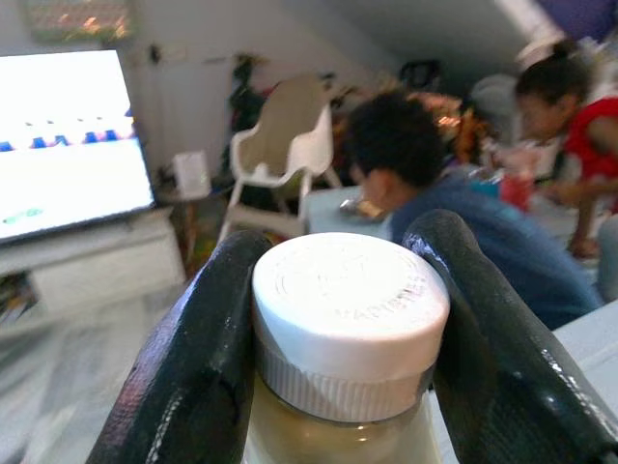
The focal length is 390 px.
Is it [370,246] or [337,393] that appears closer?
[337,393]

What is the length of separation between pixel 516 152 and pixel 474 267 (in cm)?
111.0

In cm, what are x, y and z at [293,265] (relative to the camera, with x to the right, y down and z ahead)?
(-0.3, 0.7, 7.5)

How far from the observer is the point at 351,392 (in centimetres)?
6.2

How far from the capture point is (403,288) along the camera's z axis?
0.07 meters

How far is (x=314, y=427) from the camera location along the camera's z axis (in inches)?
2.62

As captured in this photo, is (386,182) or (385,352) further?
(386,182)

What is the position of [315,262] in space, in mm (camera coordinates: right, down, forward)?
(1, 6, 77)

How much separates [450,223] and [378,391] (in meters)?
0.04

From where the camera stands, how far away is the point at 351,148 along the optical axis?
2.522ft

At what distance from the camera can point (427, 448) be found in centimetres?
7.7

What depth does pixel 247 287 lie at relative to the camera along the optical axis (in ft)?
0.23

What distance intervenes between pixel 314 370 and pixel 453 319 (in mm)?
26

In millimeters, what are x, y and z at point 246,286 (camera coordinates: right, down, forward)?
(-11, 10, 71)

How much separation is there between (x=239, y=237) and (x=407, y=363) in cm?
4.3

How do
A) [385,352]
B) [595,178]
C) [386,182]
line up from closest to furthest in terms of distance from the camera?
[385,352]
[386,182]
[595,178]

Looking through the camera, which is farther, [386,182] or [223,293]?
[386,182]

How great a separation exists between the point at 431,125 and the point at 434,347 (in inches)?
28.77

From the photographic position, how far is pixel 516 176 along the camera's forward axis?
104.6 centimetres

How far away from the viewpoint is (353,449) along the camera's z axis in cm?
6.8

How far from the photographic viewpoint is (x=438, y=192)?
723mm

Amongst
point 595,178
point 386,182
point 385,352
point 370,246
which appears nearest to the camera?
point 385,352

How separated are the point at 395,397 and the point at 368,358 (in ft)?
0.04
